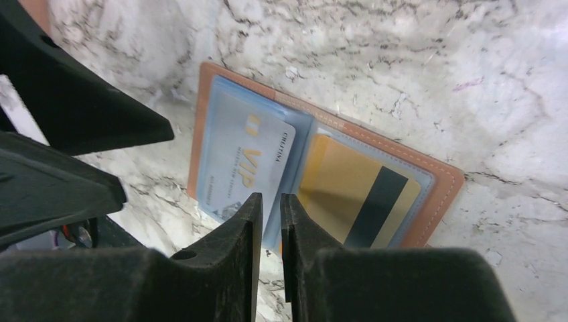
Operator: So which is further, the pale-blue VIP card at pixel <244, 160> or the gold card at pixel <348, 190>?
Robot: The pale-blue VIP card.
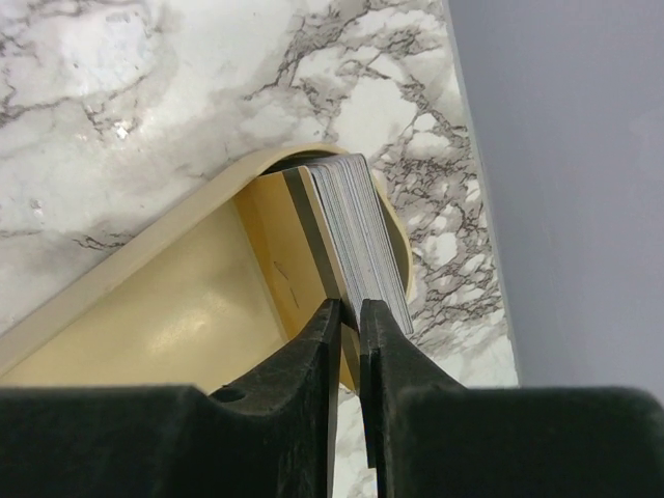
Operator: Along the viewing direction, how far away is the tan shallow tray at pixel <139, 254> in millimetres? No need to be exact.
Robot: 184 mm.
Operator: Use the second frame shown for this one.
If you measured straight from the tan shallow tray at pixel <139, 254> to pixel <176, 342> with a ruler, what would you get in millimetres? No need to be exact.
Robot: 48 mm.
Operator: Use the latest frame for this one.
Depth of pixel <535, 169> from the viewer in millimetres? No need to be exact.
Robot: 300 mm.
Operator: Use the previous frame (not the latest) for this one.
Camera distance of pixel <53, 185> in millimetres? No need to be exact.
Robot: 103 mm.
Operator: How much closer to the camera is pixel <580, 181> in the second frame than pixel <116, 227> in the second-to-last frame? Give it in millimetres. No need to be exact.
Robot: 48 mm.
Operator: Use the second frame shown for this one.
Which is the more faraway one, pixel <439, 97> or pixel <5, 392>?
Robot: Pixel <439, 97>.
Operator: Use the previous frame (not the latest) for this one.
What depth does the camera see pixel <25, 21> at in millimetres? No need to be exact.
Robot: 150 mm.
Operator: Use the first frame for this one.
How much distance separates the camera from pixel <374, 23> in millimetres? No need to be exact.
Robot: 128 mm.
